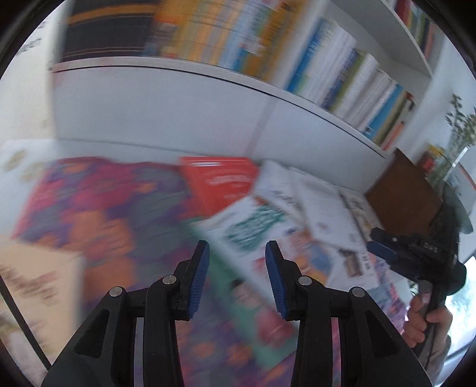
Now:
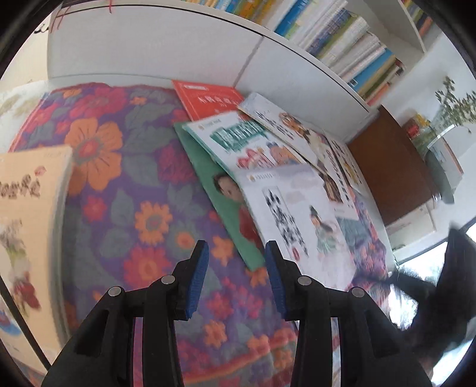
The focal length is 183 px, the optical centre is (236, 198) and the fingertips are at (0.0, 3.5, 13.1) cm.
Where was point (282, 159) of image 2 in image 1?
[300, 247]
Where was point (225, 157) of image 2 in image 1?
[240, 259]
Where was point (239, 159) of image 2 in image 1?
[255, 260]
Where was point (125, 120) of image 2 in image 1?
[133, 215]
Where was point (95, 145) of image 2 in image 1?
[104, 246]
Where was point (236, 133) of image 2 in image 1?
[251, 226]
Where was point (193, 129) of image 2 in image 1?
[206, 229]
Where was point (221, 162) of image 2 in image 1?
[236, 267]
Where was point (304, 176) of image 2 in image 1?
[323, 260]
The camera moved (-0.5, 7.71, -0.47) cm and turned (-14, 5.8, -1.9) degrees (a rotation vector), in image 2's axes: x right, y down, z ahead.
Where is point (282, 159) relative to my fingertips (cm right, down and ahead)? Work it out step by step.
Match in image 1: (300, 247)
Lens distortion: too large to triangulate
Estimated depth ≈ 29.7 cm
Right of the camera ≈ 7.8 cm
Down from the camera ≈ -6.6 cm
From the fingertips = (right, down, depth) - fingertips = (7.8, -6.6, 29.7) - (0.0, 3.5, 13.1) = (7.8, -10.1, 16.6) cm
Would closing now pinch that exact spot? no
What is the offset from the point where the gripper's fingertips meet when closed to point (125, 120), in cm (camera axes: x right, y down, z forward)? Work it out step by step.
Match in image 1: (133, 215)
Lens distortion: too large to triangulate
Estimated depth ≈ 20.8 cm
Right of the camera ≈ -15.7 cm
Down from the camera ≈ -11.1 cm
From the fingertips = (right, down, depth) - fingertips = (-15.7, -11.1, 20.8) - (0.0, 3.5, 13.1) = (-15.7, -14.6, 7.7) cm
Would closing now pinch that exact spot? no
